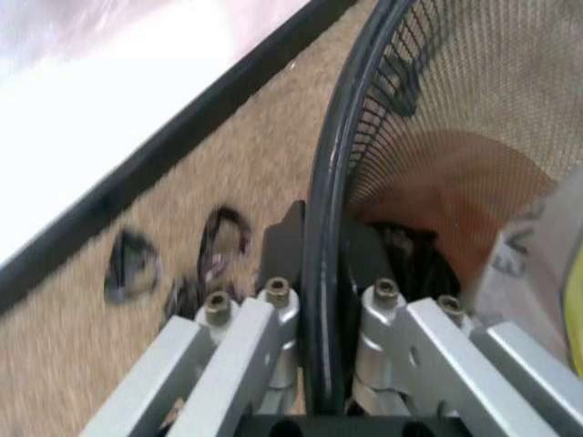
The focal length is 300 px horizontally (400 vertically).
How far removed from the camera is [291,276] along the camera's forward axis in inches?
3.79

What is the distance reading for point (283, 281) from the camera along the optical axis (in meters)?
0.092
